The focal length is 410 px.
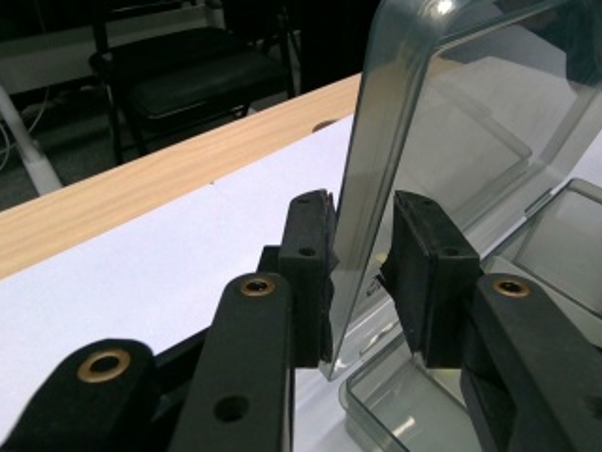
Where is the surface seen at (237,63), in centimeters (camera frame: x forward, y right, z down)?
(104.0, -15.6, -40.9)

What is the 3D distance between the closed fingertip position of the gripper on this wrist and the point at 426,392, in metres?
0.111

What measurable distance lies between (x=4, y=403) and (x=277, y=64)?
3.271ft

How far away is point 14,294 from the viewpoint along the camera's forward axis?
9.32 inches

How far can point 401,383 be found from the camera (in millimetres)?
187

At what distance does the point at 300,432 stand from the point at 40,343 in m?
0.138

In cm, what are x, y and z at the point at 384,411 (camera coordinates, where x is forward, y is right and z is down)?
(17.8, 3.7, 8.2)

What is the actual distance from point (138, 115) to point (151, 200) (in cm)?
67.5

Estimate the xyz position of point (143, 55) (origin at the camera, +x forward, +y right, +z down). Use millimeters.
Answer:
(1056, -393, -429)

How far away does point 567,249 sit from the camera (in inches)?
8.12

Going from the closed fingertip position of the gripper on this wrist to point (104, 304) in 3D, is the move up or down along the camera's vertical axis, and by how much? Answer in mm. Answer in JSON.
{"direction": "down", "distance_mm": 40}

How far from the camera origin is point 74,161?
4.844 feet

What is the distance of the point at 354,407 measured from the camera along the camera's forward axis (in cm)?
14.1

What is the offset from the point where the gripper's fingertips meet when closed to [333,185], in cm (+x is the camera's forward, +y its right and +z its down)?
(19.0, 0.6, -3.2)

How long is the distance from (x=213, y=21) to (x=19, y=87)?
65.8 centimetres

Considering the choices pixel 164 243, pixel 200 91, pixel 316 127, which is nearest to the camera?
pixel 164 243

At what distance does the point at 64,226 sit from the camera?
0.307 metres

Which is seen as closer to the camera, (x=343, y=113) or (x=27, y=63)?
(x=343, y=113)

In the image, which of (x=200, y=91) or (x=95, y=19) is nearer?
(x=95, y=19)

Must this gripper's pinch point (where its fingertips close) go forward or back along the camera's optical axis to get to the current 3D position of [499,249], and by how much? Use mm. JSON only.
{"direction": "forward", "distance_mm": 92}

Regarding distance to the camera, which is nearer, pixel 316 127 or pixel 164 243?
pixel 164 243

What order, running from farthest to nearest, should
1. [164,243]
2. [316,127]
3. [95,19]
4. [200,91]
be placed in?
[200,91]
[95,19]
[316,127]
[164,243]

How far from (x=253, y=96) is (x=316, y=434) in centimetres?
96.0

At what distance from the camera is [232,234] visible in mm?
266

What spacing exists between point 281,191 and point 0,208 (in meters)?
1.358

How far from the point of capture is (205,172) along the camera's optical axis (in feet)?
1.163

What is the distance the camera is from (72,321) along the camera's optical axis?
0.730 ft
